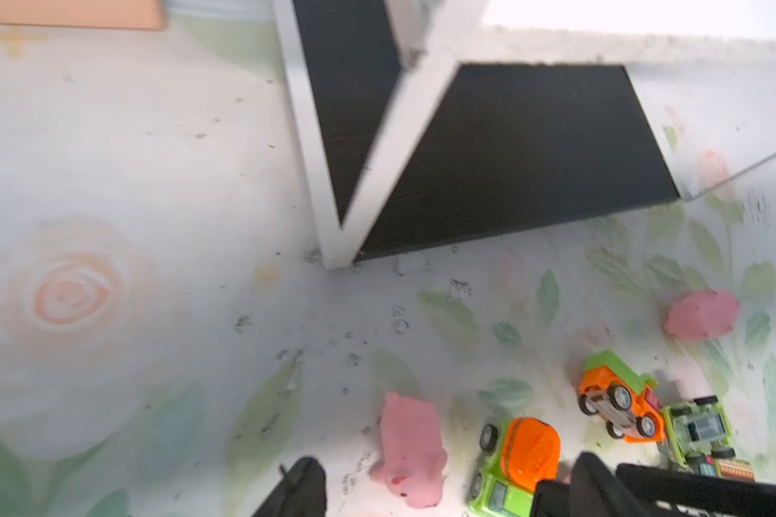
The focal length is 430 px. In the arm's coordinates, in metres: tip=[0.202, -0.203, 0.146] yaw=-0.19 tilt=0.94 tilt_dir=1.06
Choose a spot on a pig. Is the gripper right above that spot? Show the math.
Pig: at (407, 471)
Going straight down, the gripper lands at: (337, 436)
Gap right in the image ≈ 0.027 m
Gap up in the image ≈ -0.012 m
Image right, in the arm's axes = (cos(yaw), sin(yaw)) = (cos(-0.19), sin(-0.19)) = (0.982, -0.189)
Image up, in the arm's axes = (-sin(yaw), cos(yaw)) = (0.189, 0.982)
Move = gap right × image right + gap up × image up = 0.027 × (0.982, -0.189) + (-0.012) × (0.189, 0.982) = (0.024, -0.017) m
Goal = tip + move = (0.202, -0.203) + (0.024, -0.017) = (0.226, -0.220) m
Distance to move = √(0.024² + (-0.017)²) = 0.029 m
Lined up (within 0.02 m)? 0.029 ≥ 0.02, so no
